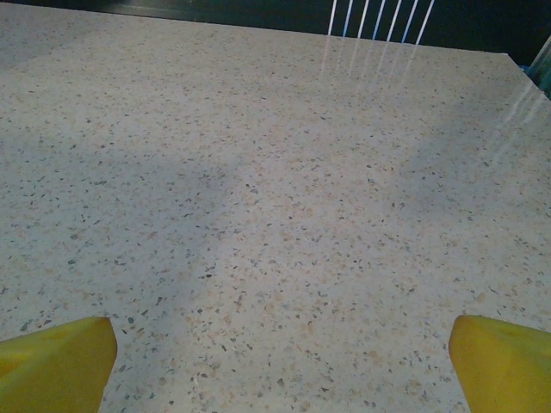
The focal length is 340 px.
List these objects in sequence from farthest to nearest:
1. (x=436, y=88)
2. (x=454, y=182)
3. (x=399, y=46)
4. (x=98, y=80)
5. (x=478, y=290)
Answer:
(x=399, y=46)
(x=436, y=88)
(x=98, y=80)
(x=454, y=182)
(x=478, y=290)

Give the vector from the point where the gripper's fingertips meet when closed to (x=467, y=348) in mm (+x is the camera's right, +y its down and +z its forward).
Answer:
(48, 1, -7)

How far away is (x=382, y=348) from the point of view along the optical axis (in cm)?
16.3

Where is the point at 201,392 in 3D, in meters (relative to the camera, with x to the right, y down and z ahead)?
(-0.032, 0.079, 0.145)

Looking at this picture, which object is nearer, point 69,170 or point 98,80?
point 69,170

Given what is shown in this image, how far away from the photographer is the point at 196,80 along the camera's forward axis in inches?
12.47

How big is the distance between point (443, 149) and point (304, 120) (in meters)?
0.117

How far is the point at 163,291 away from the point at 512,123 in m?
0.334

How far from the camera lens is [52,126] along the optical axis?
256 millimetres

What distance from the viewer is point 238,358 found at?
155mm

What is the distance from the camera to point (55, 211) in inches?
7.98

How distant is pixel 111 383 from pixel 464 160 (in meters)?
0.279

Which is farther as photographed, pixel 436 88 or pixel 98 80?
pixel 436 88

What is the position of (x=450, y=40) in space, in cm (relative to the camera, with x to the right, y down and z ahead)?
(21.5, -20.9, 41.2)

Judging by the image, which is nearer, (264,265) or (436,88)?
(264,265)

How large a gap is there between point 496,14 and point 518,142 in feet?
0.653

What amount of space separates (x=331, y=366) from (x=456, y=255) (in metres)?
0.107

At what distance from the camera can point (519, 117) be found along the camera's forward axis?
31.9 cm

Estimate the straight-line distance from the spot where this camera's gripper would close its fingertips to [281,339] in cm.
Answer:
7.5

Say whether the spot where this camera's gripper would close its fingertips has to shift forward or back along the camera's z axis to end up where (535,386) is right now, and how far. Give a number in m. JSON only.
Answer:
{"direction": "back", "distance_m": 0.028}

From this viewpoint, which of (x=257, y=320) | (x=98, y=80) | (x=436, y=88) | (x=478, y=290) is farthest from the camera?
(x=436, y=88)

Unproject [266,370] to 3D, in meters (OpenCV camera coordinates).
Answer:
(-0.005, 0.073, 0.153)

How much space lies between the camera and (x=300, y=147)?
0.262 meters

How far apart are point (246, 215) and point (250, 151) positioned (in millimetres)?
64

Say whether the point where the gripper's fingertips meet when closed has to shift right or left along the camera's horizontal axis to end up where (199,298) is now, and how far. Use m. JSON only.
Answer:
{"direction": "left", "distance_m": 0.041}

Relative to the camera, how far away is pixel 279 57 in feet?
1.186

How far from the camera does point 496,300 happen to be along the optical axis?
18.6cm
